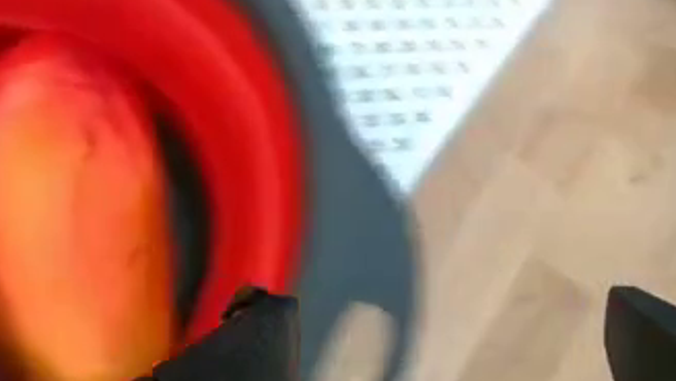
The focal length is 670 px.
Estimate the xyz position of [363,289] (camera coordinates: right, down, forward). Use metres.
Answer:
(0.006, 0.023, 0.157)

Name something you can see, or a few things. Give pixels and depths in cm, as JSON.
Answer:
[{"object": "elongated red-orange fruit", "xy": [71, 219], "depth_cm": 17.6}]

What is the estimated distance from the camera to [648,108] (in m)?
0.468

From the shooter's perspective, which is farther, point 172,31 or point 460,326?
point 460,326

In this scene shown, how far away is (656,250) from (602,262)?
0.042 meters

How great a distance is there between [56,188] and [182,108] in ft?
0.181

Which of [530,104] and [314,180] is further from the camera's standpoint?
[530,104]

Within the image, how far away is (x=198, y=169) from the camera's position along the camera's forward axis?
0.731 ft

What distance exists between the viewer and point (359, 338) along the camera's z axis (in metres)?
0.154

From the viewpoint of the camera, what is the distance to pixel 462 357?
0.376 metres

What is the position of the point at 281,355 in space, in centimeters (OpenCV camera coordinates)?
(-0.8, 2.3, 9.3)

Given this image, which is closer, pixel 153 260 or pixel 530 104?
pixel 153 260

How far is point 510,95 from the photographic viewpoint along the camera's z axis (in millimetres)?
451

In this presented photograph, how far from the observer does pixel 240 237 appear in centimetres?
19.8

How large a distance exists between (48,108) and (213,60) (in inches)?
1.91

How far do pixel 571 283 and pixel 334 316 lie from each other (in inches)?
11.54

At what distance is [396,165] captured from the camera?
261mm

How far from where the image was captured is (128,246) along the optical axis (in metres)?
0.180
